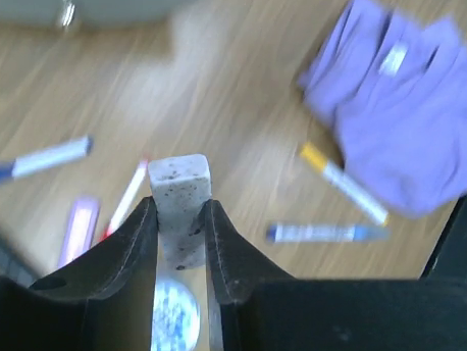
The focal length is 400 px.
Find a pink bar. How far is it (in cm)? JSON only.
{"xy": [82, 229], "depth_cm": 36.9}
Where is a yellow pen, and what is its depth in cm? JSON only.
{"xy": [342, 184], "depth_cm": 42.0}
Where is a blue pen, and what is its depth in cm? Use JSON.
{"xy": [324, 232], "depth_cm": 41.1}
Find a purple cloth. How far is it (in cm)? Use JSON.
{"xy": [421, 121], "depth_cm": 41.6}
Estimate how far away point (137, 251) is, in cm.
9.4
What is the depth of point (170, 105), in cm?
39.4
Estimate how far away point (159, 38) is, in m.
0.396
